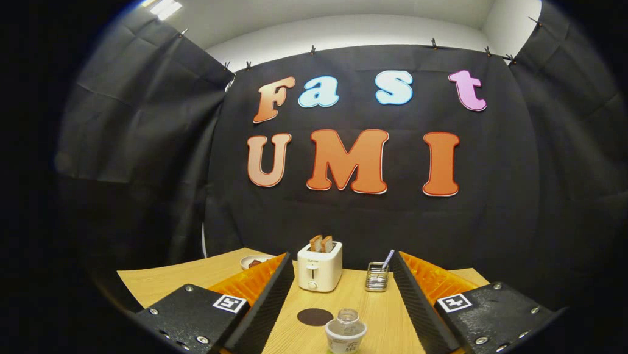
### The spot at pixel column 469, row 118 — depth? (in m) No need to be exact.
0.63 m

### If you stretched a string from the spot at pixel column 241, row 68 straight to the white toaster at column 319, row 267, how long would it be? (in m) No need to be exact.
1.86 m

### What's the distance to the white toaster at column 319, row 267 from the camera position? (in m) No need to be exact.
0.53 m

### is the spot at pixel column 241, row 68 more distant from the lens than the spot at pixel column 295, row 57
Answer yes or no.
Yes

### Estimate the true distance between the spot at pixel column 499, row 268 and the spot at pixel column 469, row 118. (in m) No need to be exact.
0.78 m

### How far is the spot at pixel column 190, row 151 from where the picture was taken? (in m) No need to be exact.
1.10 m

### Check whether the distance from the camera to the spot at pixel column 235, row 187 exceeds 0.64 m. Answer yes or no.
Yes

